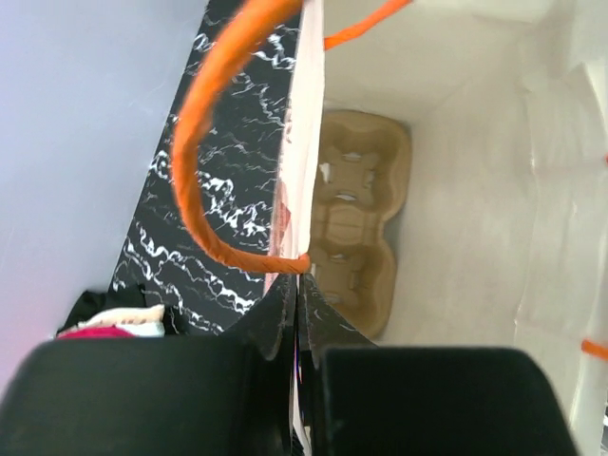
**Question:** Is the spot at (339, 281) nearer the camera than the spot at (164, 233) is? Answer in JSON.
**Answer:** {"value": true}

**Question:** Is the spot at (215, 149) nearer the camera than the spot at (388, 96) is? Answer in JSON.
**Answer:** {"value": false}

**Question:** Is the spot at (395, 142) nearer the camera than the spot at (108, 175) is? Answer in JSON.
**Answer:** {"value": true}

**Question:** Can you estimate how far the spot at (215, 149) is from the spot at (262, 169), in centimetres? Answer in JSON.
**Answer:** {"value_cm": 10.6}

